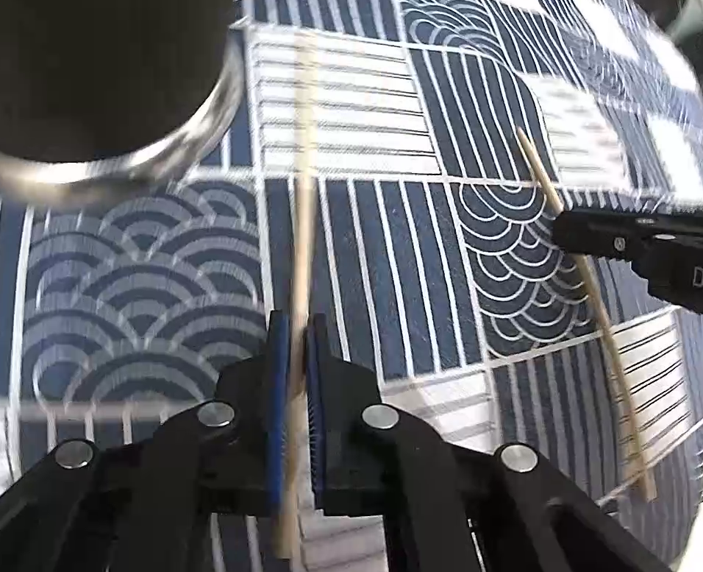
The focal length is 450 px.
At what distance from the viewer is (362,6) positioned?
0.194 m

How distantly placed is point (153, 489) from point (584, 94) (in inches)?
12.08

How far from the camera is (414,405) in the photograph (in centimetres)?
14.2

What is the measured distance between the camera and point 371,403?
92 mm

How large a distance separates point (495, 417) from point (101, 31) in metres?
0.164

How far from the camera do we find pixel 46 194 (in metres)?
0.110

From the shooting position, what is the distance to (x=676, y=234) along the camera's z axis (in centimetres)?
14.4

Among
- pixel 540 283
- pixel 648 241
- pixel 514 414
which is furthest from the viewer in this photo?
pixel 540 283

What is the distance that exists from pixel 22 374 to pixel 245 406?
69mm

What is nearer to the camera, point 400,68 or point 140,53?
point 140,53

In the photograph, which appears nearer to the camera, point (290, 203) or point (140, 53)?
point (140, 53)

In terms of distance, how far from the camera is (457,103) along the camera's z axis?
0.640ft

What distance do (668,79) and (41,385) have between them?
556mm

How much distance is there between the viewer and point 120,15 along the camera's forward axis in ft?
0.228

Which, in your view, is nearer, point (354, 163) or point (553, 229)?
point (354, 163)

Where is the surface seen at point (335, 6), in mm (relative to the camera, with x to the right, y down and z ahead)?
(-4, -132, 187)

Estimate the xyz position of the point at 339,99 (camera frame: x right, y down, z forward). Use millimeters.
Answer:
(-4, -74, 169)

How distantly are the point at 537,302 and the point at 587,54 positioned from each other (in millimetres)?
232

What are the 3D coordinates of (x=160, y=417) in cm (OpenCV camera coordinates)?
(-5.0, 3.7, 11.2)

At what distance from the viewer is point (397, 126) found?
0.576 ft

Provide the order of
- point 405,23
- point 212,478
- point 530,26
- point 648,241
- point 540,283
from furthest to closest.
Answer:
point 530,26, point 405,23, point 540,283, point 648,241, point 212,478

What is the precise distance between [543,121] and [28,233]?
0.241 m

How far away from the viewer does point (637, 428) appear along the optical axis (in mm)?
182
